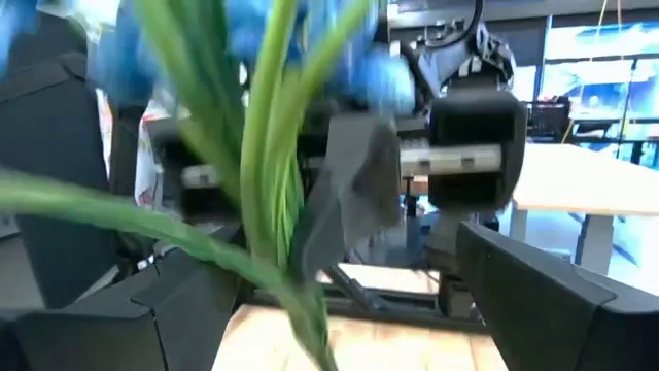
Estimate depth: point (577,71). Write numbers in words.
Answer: Three hundred ninety-five centimetres
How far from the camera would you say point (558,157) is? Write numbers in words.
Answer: Two hundred eighteen centimetres
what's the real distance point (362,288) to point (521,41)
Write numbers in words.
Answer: Four hundred fifty-seven centimetres
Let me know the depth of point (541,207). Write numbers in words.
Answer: One hundred fourteen centimetres
